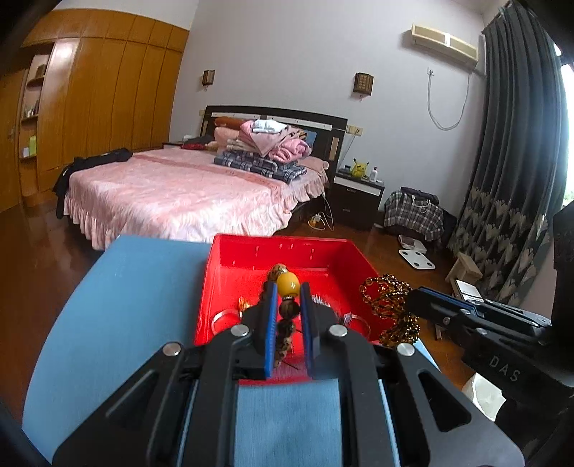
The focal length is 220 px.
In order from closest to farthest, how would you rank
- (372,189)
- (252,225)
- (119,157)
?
(252,225) → (119,157) → (372,189)

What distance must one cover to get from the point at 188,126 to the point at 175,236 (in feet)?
9.81

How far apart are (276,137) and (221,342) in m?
1.34

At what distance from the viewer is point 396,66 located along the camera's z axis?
5.272 feet

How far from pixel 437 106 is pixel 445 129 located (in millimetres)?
267

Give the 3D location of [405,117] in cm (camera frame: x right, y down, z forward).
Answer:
(121.3, -122.6, 180.9)

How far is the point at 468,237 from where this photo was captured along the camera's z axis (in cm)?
145.5

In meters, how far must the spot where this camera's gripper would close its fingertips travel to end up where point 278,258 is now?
0.26

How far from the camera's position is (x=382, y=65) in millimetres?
1664

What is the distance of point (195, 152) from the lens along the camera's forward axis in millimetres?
1882

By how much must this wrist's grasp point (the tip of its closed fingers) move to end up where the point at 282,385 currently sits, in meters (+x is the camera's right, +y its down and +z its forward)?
(-0.006, 0.127, 0.070)

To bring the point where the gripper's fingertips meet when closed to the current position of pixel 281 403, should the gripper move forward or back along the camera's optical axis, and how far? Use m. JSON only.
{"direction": "forward", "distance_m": 0.049}

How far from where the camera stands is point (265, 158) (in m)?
1.31

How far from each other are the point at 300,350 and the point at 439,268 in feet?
6.21

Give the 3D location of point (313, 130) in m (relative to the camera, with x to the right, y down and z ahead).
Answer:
(0.265, -1.133, 2.173)

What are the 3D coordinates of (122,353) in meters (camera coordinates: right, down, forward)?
(-0.197, 0.139, 0.177)

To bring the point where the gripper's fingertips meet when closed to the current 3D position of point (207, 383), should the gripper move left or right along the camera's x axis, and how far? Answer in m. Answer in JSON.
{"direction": "left", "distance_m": 0.023}

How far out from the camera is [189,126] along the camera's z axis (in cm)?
280.2

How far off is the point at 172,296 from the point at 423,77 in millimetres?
2680

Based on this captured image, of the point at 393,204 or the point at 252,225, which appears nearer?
the point at 252,225

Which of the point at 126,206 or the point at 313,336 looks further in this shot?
the point at 126,206

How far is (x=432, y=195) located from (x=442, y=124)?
80.1 centimetres

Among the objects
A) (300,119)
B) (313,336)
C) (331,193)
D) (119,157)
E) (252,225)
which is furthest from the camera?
(300,119)

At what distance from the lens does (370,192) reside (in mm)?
1865

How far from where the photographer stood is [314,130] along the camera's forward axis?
2.17 meters

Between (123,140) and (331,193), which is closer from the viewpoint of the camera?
(331,193)

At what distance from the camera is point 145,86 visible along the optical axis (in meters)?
2.12
